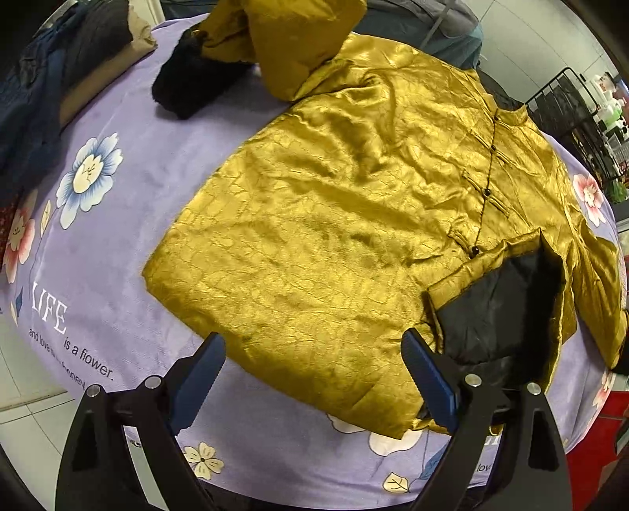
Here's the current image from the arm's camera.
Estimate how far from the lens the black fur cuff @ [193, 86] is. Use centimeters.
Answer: 19.4 cm
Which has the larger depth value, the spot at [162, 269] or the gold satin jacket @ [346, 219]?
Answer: the gold satin jacket @ [346, 219]
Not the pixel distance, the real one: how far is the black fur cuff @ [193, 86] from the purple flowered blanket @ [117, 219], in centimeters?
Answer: 17.1 cm
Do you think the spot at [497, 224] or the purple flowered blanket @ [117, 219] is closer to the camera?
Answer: the purple flowered blanket @ [117, 219]
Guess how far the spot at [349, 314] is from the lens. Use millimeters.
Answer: 182 mm
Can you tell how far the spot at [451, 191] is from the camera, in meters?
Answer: 0.225 m
